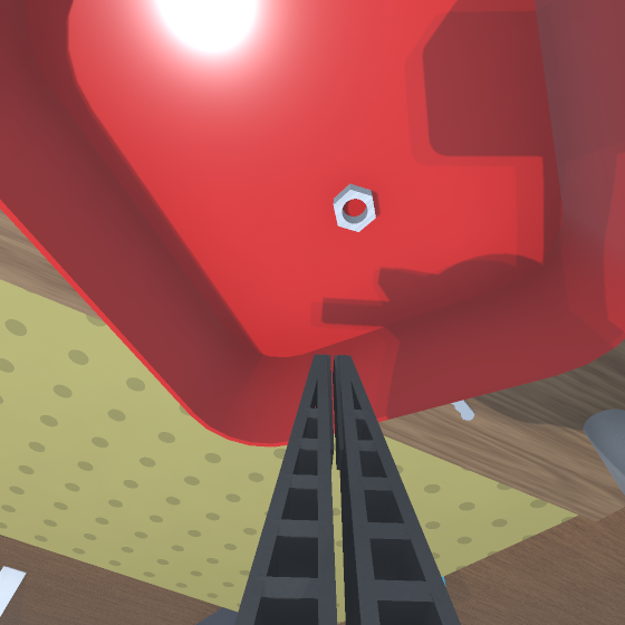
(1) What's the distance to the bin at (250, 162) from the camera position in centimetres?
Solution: ~16.1 cm.
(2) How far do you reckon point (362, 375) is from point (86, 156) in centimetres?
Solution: ~14.7 cm.
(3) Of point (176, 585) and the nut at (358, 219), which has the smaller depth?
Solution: The nut at (358, 219).
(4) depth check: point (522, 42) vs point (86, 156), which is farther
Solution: Point (86, 156).
